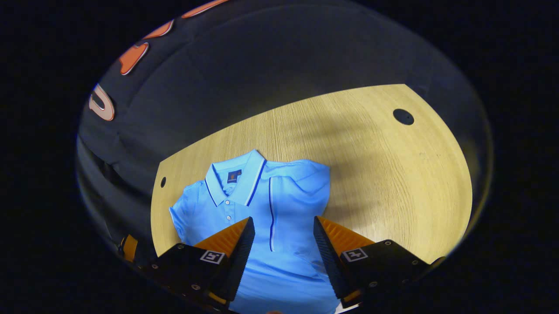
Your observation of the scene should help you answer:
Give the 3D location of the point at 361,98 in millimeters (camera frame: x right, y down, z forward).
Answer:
(189, -165, 257)

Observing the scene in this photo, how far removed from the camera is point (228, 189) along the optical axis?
0.268 metres

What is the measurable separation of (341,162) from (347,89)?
230mm

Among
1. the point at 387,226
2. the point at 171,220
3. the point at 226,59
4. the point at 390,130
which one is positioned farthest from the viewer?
the point at 171,220

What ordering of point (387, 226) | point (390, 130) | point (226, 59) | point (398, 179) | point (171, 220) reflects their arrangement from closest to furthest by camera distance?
point (387, 226)
point (398, 179)
point (226, 59)
point (390, 130)
point (171, 220)

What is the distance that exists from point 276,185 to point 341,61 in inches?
12.18

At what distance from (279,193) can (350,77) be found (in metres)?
0.324

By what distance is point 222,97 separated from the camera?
270mm

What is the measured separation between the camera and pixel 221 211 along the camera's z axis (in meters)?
0.249

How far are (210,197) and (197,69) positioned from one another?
0.307 meters

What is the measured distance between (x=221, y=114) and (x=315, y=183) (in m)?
0.299

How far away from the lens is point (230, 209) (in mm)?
242

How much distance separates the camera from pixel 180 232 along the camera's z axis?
0.874 feet

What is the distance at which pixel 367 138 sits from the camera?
21.2 centimetres

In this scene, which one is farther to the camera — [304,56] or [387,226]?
[304,56]

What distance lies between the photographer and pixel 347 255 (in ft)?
0.200

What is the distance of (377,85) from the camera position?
0.833ft

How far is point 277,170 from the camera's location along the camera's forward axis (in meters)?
0.245

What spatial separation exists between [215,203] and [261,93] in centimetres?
29.2

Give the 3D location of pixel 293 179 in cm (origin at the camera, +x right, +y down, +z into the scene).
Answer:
(2.1, 3.5, 22.7)

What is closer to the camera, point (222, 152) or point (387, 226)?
point (387, 226)

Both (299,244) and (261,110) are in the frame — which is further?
(261,110)

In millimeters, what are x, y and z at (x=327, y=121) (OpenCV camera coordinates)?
(96, -89, 263)
